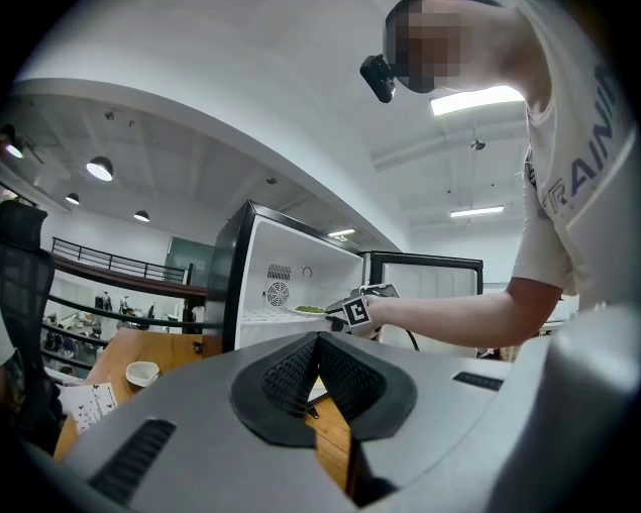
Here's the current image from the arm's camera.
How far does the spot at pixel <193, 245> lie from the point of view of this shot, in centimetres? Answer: It's about 349.8 cm away.
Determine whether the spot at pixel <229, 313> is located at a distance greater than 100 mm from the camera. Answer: Yes.
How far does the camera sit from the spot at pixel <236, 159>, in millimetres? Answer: About 2051 mm.
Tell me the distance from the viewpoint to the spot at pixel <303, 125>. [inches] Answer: It's 56.2 in away.
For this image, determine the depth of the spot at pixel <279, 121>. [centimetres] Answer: Looks like 118.7 cm.
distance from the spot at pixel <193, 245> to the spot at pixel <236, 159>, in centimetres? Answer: Just about 290.3 cm.
